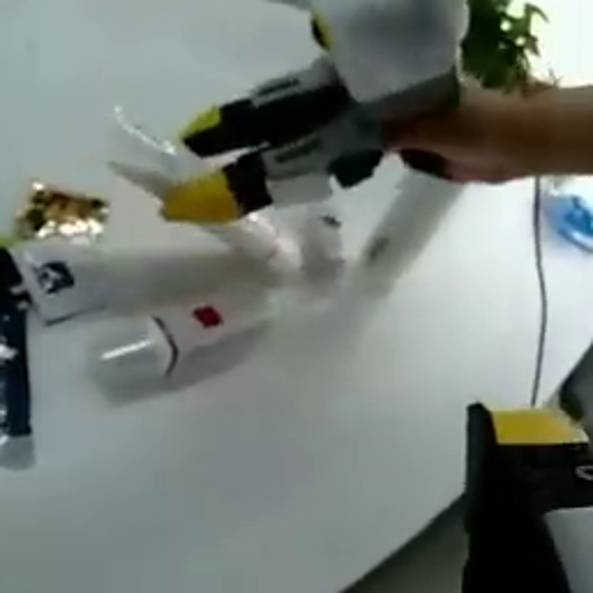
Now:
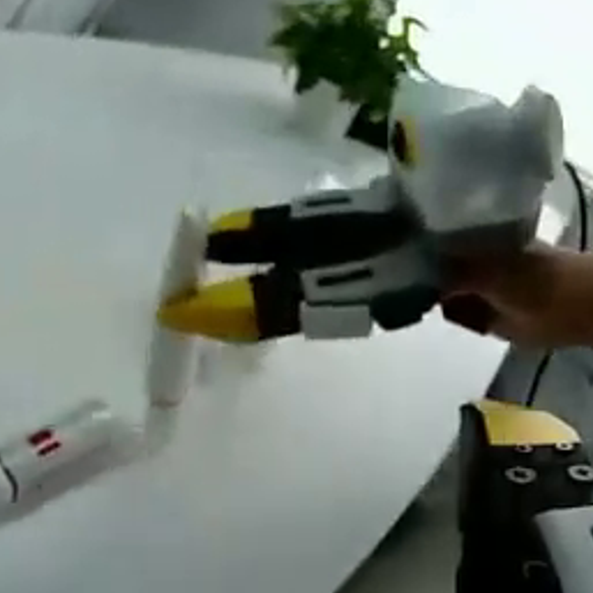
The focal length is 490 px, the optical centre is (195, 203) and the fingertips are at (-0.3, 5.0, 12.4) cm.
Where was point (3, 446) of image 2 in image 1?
[168, 316]
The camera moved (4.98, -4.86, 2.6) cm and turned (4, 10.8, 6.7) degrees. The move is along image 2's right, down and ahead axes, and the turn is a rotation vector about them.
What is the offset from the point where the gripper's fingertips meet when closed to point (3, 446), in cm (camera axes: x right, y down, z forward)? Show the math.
Match in image 1: (168, 316)
Lens distortion: too large to triangulate
Depth by eye ≈ 23.2 cm
Right of the camera ≈ -10.7 cm
Down from the camera ≈ 13.4 cm
Offset = (right, down, depth) - fingertips = (-10.7, 13.4, 23.2) - (-0.3, 5.0, 12.4) = (-10.4, 8.4, 10.8) cm
Is that point where the fingertips would close? no
